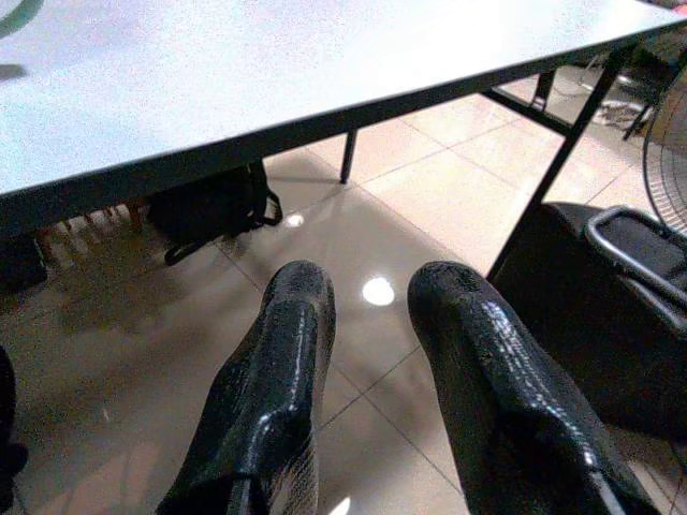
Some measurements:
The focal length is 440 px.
- I want the one farther from the camera, the point at column 410, row 102 or the point at column 599, row 220.
= point at column 599, row 220
- Which is nearer in depth, the point at column 359, row 42 or the point at column 134, row 157?
= point at column 134, row 157
- Please compute the straight-line distance between the point at column 134, row 157 and the point at column 616, row 43. [cm] Digits only.
= 56
- does the point at column 386, row 47 sit further than 20 cm away from the lens
(Y/N)
= Y.
- Work out how far the point at column 126, row 325 is from the camera's viewpoint. [cm] Digits only.
= 94
